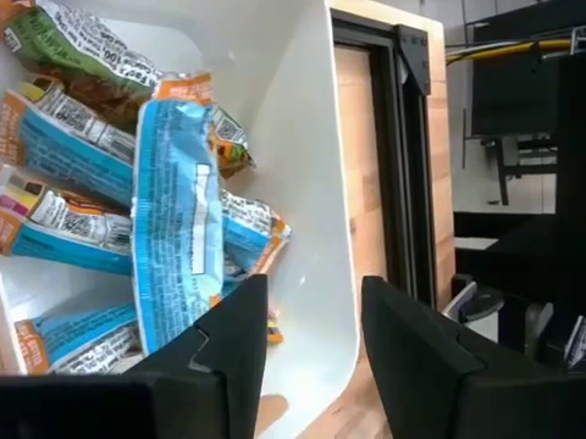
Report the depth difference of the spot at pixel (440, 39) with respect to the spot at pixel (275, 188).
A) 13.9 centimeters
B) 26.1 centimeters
B)
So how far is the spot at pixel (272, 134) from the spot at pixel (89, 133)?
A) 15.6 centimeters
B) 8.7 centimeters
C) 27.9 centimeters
B)
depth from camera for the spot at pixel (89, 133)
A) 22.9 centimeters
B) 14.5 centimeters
B)
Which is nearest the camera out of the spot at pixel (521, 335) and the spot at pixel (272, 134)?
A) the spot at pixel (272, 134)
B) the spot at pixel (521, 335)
A)
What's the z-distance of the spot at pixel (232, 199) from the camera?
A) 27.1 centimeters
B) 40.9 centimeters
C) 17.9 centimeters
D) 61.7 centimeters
C)
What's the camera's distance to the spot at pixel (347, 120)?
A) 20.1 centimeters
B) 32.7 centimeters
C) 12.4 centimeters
B)
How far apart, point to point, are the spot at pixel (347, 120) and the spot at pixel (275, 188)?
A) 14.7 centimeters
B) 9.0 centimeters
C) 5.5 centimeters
A)
